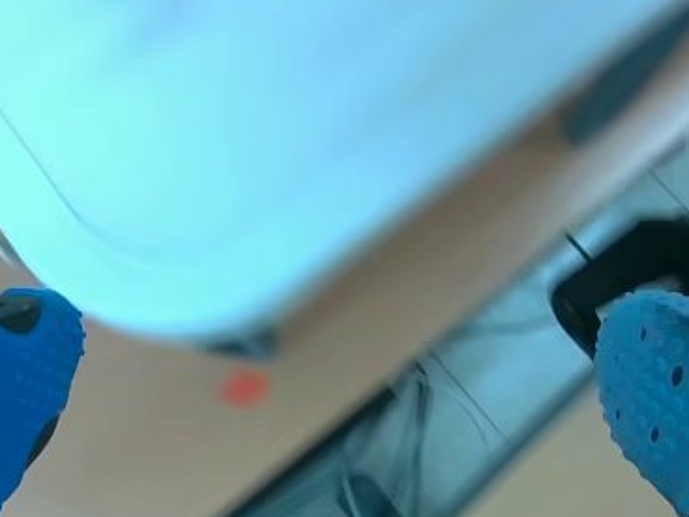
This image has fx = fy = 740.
Operator: From this vantage point, how far off is point column 525, row 502 in centimetres?
Robot: 39.9
Operator: Is point column 141, row 255 further away from the camera than point column 351, row 381? (Y/N)
Robot: N
Operator: Point column 221, row 474 to point column 555, row 414, how far in centimetres?
Robot: 19.0
Operator: How far would I have to move to get from point column 525, row 502 to point column 126, row 55 in a straight line in centimetres?
Robot: 30.8
Operator: Which of point column 555, row 414 and point column 510, row 40 is at the greater distance from the camera?
Robot: point column 555, row 414
